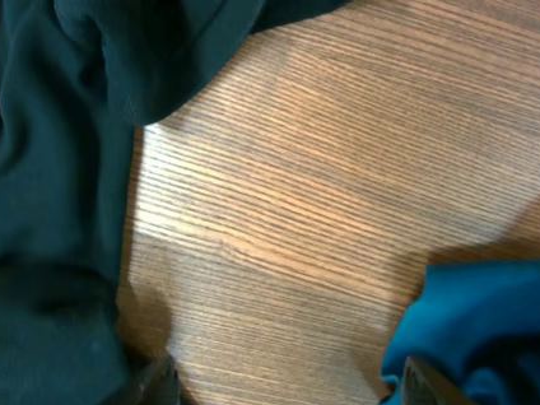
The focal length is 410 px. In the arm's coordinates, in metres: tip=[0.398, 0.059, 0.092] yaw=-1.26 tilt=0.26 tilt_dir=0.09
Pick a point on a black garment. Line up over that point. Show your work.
Black garment: at (8, 354)
Spot straight below the gripper: (278, 258)
Gap right in the picture ≈ -0.102 m
Gap up in the picture ≈ -0.025 m
Picture right, in the arm's axes = (cos(yaw), sin(yaw)) = (cos(-1.26), sin(-1.26)) = (0.306, -0.952)
Picture up, in the arm's axes = (-sin(yaw), cos(yaw)) = (0.952, 0.306)
Move = gap right × picture right + gap up × picture up = -0.102 × (0.306, -0.952) + (-0.025) × (0.952, 0.306) = (-0.055, 0.089) m
New position = tip + move = (0.398, 0.059) + (-0.055, 0.089) = (0.343, 0.148) m
Length of the move = √((-0.055)² + 0.089²) = 0.105 m
Lined up already (within 0.02 m)? 0.105 ≥ 0.02, so no
